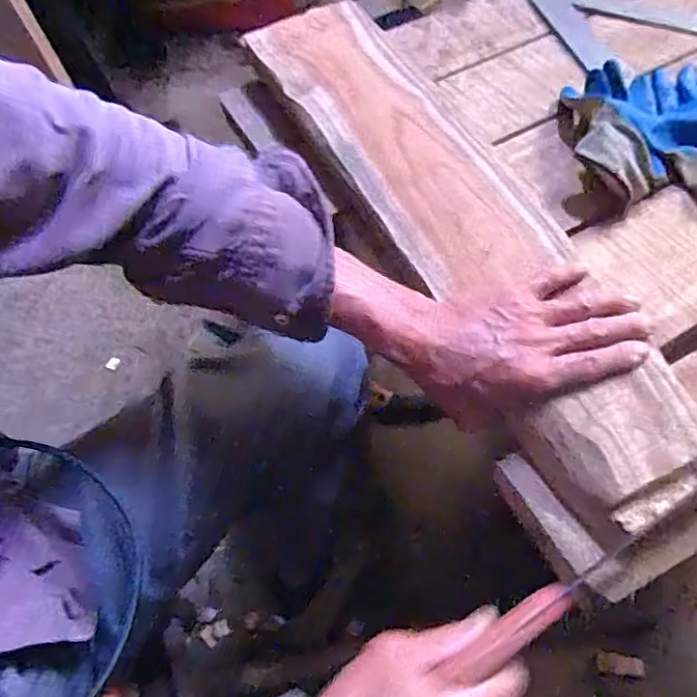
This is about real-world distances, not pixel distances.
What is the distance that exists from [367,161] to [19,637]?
18.25 inches

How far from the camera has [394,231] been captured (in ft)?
1.70

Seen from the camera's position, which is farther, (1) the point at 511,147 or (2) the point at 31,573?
(1) the point at 511,147

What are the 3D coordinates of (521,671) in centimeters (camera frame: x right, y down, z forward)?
(10.0, 18.7, 32.7)

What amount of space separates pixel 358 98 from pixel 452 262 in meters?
0.23

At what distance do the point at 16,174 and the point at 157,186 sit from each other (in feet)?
0.24

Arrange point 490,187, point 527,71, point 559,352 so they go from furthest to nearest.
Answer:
point 527,71 → point 490,187 → point 559,352

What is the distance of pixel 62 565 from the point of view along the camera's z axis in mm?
460

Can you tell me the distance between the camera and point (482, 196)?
0.53 meters

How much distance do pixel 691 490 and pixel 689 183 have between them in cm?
32.1

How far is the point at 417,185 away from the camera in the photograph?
1.786ft

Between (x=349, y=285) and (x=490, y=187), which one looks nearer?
(x=349, y=285)

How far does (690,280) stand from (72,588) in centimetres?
55.9

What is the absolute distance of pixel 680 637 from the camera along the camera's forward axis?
78.6 cm

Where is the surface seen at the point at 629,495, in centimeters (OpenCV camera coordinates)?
(18.4, 9.6, 37.1)

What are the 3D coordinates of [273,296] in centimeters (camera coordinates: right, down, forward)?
(-4.8, -3.4, 39.5)

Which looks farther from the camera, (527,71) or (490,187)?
(527,71)

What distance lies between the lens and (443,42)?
2.416ft

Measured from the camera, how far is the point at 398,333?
41.8 cm

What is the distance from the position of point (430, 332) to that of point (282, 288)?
0.11 m

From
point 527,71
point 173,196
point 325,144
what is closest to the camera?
point 173,196

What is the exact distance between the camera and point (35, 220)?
0.33m

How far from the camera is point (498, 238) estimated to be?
1.635 ft
